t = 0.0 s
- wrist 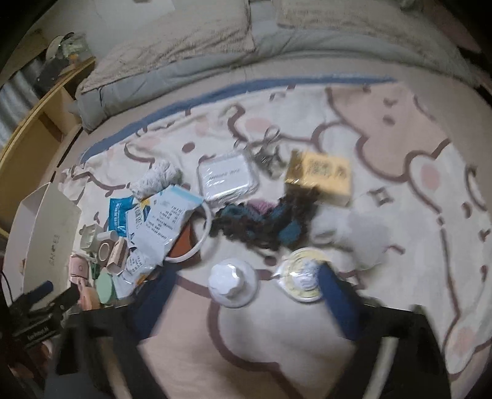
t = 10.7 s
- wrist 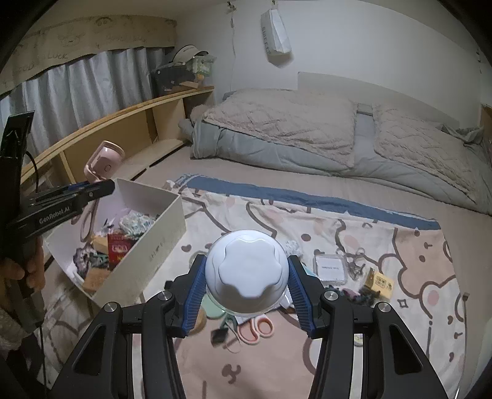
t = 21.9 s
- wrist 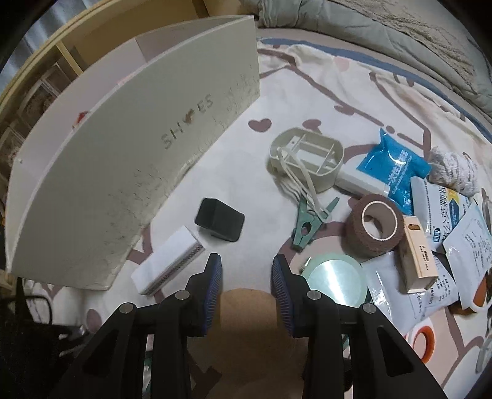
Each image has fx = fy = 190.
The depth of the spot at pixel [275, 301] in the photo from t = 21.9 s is 10.1 centimeters.
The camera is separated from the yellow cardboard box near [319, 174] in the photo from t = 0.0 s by 16.5 centimeters.
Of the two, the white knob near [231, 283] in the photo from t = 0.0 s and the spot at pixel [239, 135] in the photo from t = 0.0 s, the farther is the spot at pixel [239, 135] in the photo from t = 0.0 s.
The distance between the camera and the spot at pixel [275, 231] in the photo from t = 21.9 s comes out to 13.6 centimeters.
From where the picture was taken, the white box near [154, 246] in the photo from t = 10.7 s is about 33.1 centimeters away.
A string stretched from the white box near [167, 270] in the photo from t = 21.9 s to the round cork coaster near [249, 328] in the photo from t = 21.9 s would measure 6.7 centimeters.
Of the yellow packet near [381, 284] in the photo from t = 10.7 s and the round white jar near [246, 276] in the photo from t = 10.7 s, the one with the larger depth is the yellow packet.
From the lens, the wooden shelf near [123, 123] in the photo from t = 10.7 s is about 72.0 centimeters away.
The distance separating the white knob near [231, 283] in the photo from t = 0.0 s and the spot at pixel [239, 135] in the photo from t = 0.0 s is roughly 19.0 centimeters.
